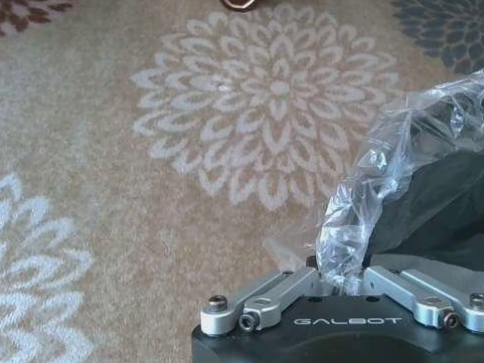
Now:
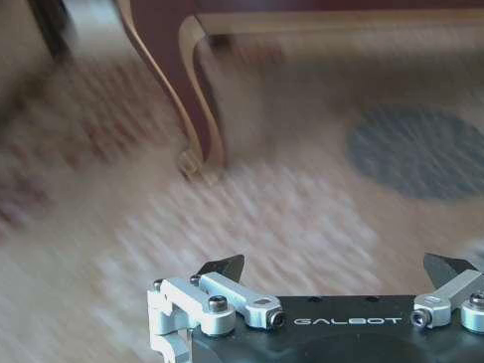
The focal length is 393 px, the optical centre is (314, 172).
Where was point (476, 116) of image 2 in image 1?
out of view
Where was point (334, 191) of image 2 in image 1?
[377, 48]
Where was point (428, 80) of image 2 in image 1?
out of view
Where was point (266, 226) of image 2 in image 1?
[304, 70]
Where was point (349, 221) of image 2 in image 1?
[388, 81]
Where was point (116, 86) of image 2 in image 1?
out of view
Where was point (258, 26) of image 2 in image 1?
out of view
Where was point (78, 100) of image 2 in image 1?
out of view
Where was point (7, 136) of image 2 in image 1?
out of view
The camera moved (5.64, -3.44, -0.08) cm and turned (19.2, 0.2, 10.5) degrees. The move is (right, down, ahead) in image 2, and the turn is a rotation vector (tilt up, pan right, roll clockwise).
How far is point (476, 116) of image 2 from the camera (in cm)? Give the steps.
In image 1: out of view, so can't triangulate
Depth ≈ 101.6 cm
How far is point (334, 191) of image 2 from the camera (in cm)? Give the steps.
In image 1: (377, 48)
Lens distortion: small
Corrected for the turn = (377, 48) rotated by (-19.2, -0.2, -10.5) degrees = (362, 174)
Shift in x = 362 - 334 = 28 px
Pixels from centre = 362 - 314 = 48 px
Depth = (focal length * move right - pixels from centre * move ahead) / shift = (393 * 5.64 - 48 * (-0.08)) / 28 = (2216.52 - (-3.84)) / 28 = 2220.36 / 28 = 79.3 cm
